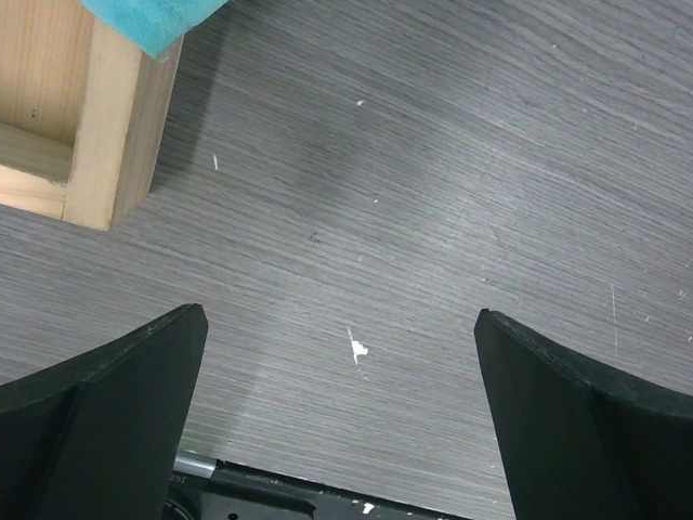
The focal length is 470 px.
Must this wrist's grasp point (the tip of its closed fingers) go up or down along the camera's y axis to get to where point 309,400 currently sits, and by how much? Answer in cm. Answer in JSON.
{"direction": "down", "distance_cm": 6.1}

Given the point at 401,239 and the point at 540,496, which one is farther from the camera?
the point at 401,239

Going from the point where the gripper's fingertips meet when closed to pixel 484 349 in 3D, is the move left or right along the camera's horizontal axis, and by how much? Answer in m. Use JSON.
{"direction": "right", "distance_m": 0.044}

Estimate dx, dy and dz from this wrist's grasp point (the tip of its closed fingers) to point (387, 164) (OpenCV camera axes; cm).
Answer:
(2.2, -6.3, 6.8)

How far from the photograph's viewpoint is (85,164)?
15.5 centimetres

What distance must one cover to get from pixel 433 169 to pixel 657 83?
10.9cm

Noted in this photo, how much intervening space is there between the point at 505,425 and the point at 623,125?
17.1cm

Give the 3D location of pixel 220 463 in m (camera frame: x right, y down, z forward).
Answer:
(-0.076, 0.122, 0.278)

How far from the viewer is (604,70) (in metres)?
0.21

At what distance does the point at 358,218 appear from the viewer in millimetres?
226

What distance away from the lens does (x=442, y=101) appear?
0.21m

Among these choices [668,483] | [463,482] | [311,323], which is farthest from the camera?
[463,482]

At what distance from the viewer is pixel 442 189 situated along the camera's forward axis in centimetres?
22.4

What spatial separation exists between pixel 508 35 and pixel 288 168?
111mm

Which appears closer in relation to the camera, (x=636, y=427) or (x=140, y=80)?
(x=636, y=427)

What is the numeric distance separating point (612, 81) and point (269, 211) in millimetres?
168

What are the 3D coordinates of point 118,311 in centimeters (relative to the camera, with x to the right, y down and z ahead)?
(-11.4, 2.6, 23.4)

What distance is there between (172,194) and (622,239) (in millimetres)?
227

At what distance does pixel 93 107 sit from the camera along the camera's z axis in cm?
14.8

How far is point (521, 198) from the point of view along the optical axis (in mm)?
230

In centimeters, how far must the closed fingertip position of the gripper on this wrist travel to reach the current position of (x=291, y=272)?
8.9

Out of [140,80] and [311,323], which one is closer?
[140,80]

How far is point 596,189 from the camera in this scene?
0.23 metres

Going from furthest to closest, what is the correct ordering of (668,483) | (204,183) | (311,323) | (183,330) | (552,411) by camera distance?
(311,323) > (204,183) > (183,330) > (552,411) > (668,483)

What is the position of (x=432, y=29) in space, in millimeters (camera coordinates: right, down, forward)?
(36, -97, 197)

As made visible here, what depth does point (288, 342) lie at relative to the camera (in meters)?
0.25

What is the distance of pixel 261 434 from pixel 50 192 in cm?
17.7
